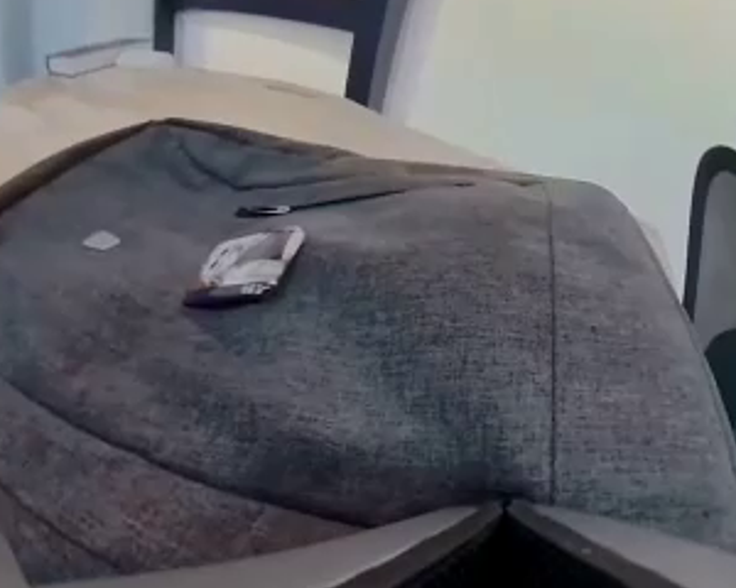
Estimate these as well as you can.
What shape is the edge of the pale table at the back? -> The table's edge is curved.
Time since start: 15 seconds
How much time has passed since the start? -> 15 seconds have passed since the start.
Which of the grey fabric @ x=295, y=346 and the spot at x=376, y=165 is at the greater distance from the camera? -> That's the spot at x=376, y=165.
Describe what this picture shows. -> A grey fabric bag with a zip lies on a pale tabletop, with a small black and white item on top of it, parts of dark-framed chairs behind, and the gripper's jaws at the bottom edge.
